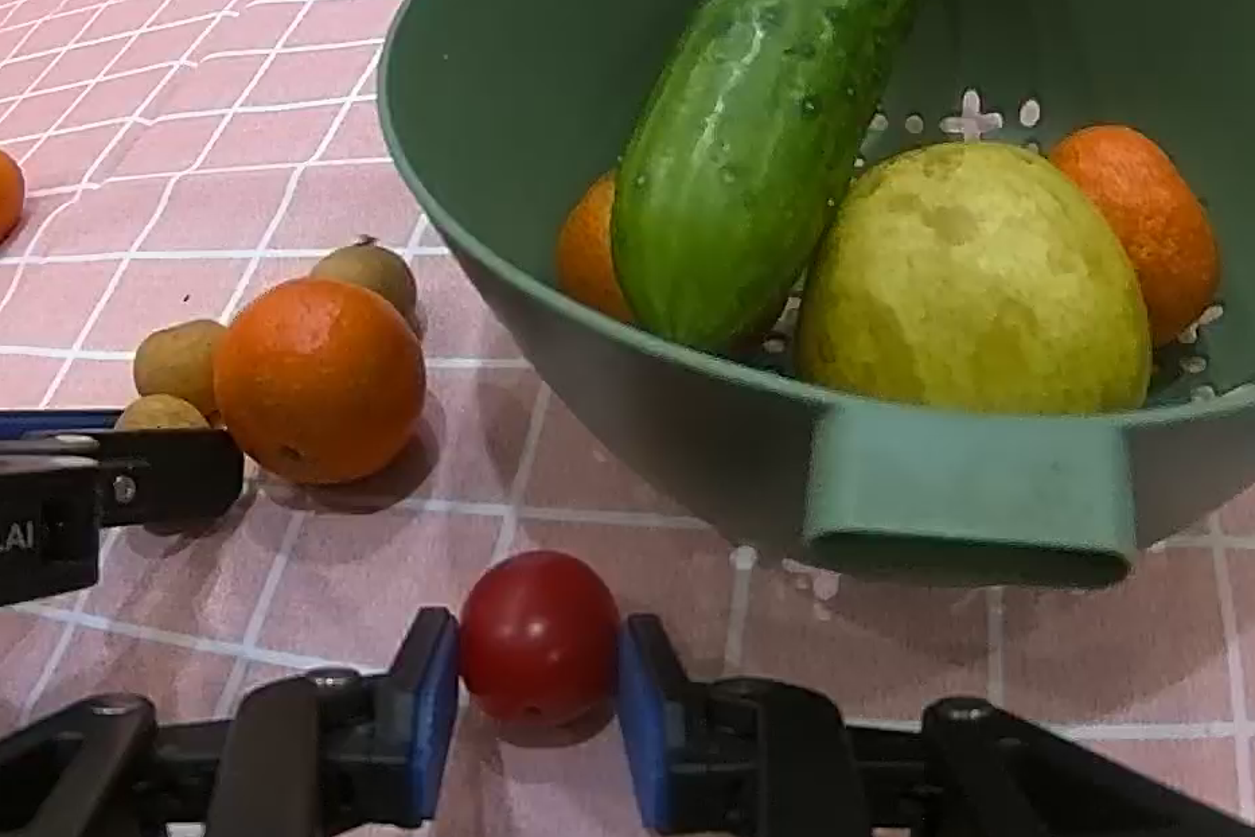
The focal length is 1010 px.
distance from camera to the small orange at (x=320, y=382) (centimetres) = 18.7
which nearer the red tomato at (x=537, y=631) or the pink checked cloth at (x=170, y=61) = red tomato
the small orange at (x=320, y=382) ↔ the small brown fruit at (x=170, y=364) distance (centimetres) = 5.7
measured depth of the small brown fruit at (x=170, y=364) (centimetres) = 22.2
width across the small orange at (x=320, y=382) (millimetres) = 42
